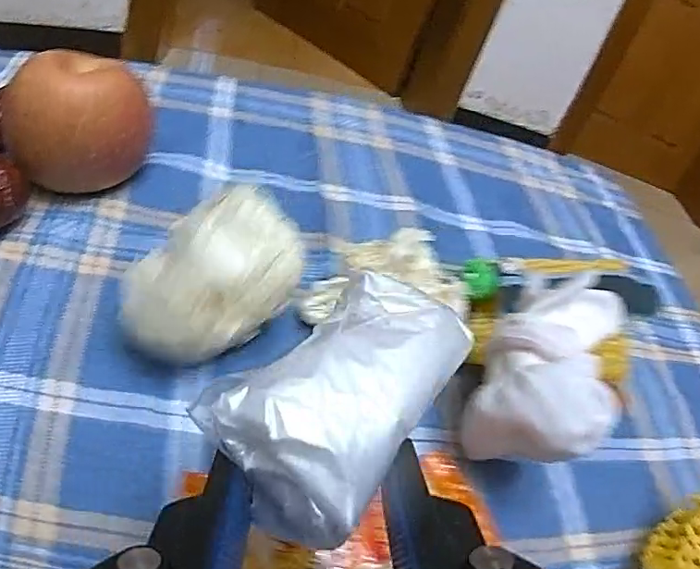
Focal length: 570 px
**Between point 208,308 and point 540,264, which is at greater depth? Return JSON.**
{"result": "point 540,264"}

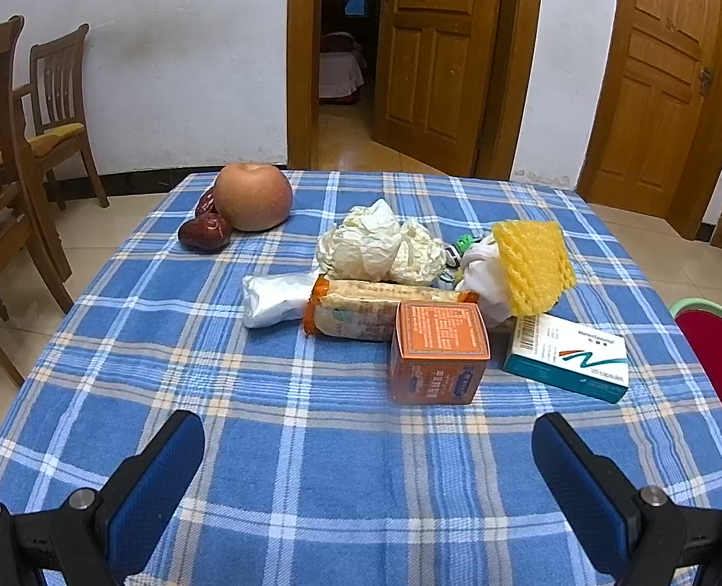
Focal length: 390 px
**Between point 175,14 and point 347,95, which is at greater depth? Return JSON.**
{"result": "point 347,95"}

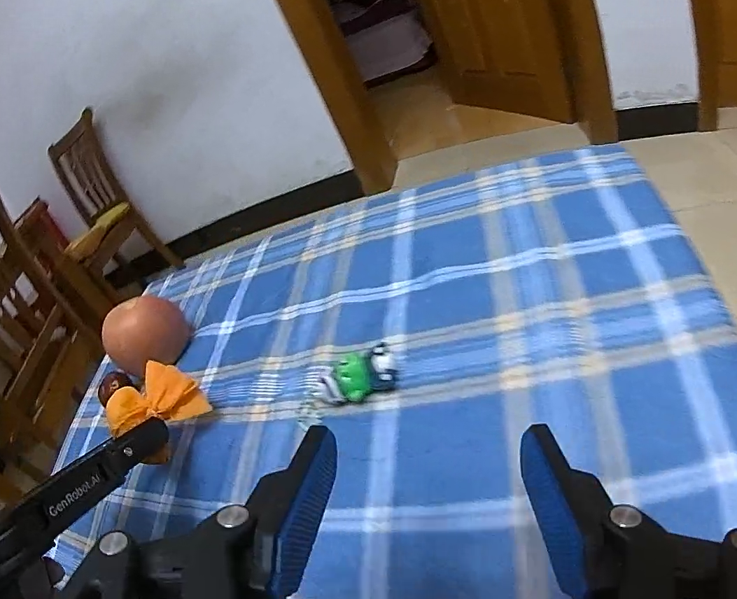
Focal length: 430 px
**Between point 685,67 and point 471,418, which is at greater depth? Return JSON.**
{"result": "point 685,67"}

